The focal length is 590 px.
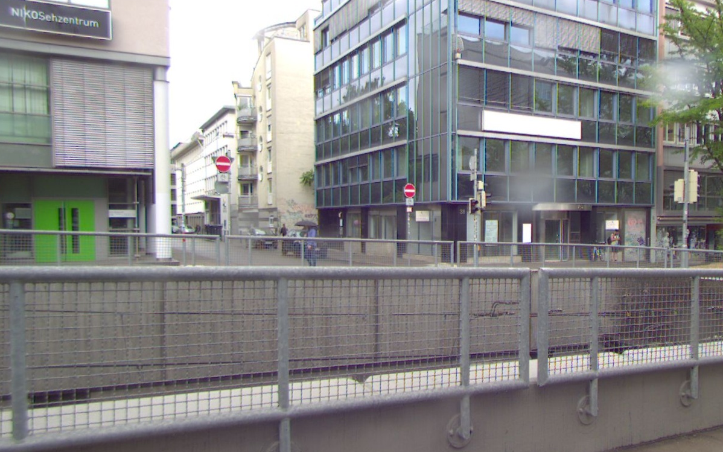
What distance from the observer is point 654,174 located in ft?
111

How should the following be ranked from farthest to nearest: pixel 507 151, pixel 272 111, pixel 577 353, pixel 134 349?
pixel 272 111
pixel 507 151
pixel 577 353
pixel 134 349

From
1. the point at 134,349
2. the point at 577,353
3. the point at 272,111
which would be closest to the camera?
the point at 134,349

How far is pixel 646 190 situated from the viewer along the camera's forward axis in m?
33.1

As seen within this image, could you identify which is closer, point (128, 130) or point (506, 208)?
point (128, 130)

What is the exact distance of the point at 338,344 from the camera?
1153 centimetres

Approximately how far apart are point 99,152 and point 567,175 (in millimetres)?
21668

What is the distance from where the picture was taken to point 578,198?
101 ft

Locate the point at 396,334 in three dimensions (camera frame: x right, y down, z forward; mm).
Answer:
(722, 2127, 12071)

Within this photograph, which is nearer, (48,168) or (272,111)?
(48,168)

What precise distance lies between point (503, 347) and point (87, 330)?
8439 mm

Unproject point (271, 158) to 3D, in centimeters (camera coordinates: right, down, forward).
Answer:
(-797, -579, 5450)

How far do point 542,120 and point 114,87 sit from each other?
1927 cm

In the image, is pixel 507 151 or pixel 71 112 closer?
pixel 71 112

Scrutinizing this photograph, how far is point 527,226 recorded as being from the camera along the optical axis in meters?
29.7

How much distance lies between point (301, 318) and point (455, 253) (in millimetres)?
3862

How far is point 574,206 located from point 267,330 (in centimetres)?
2537

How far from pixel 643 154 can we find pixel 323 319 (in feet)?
95.0

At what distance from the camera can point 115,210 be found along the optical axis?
74.3 feet

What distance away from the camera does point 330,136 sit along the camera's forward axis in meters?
40.6

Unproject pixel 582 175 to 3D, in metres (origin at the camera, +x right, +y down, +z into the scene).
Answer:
(11.96, -2.63, 31.17)

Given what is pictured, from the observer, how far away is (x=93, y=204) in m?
22.3

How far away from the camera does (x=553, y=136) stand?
29698 mm
